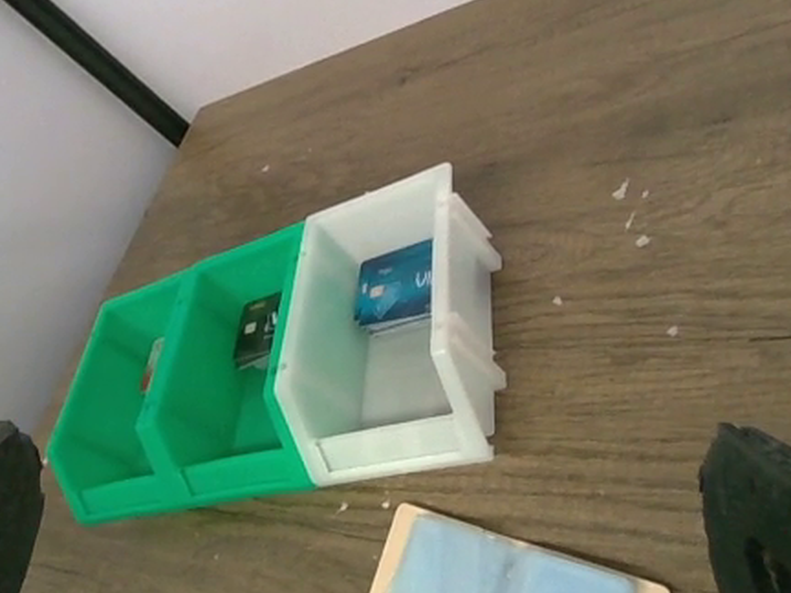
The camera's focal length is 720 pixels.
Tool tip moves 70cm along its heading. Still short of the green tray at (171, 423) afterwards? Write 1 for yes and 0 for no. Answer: 0
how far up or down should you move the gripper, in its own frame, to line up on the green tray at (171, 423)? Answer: 28cm down
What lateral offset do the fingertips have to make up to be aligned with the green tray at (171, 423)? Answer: 14cm to the left
